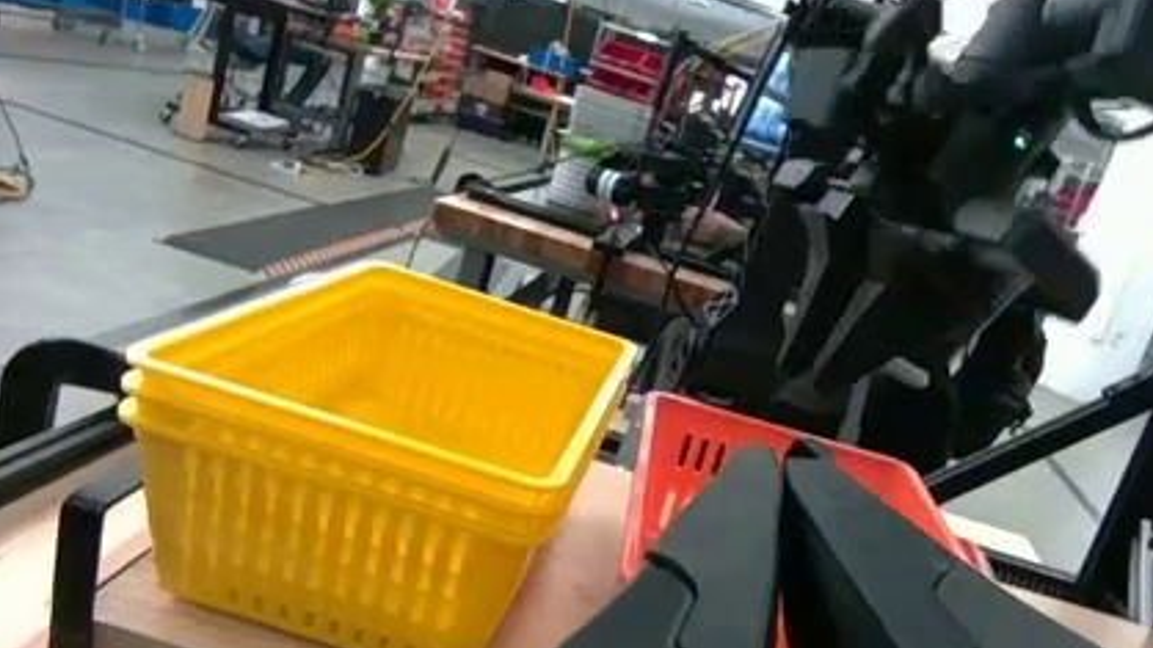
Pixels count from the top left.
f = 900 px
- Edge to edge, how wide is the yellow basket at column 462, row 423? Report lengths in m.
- Roughly 0.11 m
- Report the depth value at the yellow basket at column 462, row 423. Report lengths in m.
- Roughly 0.36 m
